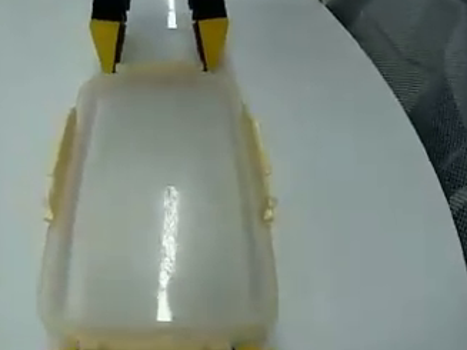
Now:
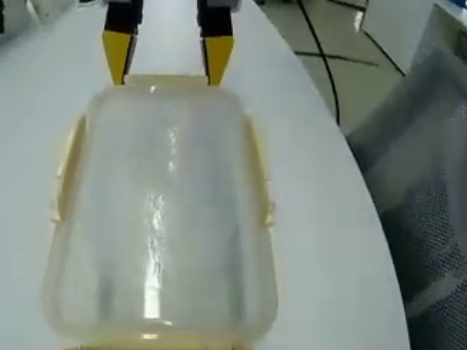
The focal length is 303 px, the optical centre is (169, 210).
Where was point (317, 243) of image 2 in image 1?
[299, 39]
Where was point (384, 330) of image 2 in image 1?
[379, 105]
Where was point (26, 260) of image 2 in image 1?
[37, 42]
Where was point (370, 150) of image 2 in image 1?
[344, 11]
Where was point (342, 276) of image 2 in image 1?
[325, 60]
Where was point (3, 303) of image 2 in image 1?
[7, 69]
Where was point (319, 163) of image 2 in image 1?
[298, 8]
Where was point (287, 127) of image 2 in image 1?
out of view
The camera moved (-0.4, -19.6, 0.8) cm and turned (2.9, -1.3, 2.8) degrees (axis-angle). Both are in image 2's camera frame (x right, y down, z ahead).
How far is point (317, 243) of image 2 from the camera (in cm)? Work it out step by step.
Same point in image 1: (299, 39)
Lens distortion: too large to triangulate
Depth ≈ 24.7 cm
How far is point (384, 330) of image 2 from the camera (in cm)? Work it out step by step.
Same point in image 1: (379, 105)
Lens distortion: too large to triangulate
Depth ≈ 19.9 cm
